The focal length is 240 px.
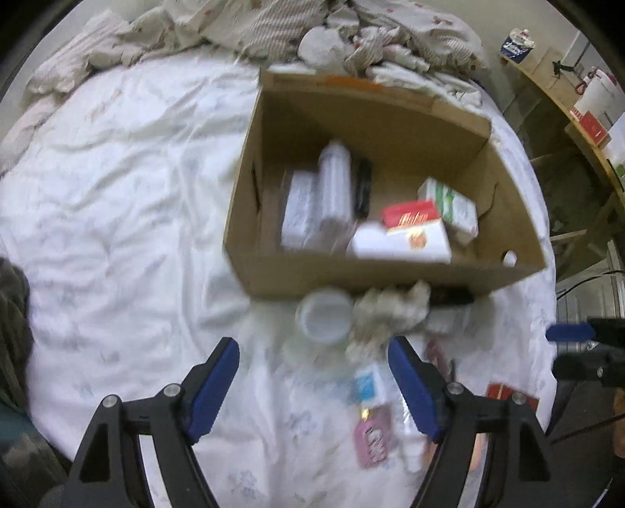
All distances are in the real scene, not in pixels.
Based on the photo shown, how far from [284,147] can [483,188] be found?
0.25m

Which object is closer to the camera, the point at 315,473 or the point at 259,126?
the point at 315,473

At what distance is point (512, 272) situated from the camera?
15.1cm

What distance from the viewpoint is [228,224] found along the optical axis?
0.12 metres

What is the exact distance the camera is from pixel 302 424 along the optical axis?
167 mm

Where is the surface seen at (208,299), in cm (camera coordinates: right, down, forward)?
(-9.0, 2.3, 19.1)

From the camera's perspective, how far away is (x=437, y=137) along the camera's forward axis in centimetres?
22.3

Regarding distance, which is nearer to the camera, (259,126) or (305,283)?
(305,283)

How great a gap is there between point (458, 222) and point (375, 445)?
0.807ft

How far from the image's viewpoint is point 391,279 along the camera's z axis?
0.15 metres

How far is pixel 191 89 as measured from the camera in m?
0.30

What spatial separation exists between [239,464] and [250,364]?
9.1 centimetres

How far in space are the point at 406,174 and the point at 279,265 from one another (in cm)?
24.3

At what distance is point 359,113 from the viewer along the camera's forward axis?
207 mm

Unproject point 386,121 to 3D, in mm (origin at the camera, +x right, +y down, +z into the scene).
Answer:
(78, -162, 213)

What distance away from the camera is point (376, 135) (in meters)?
0.23

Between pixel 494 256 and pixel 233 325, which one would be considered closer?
pixel 233 325
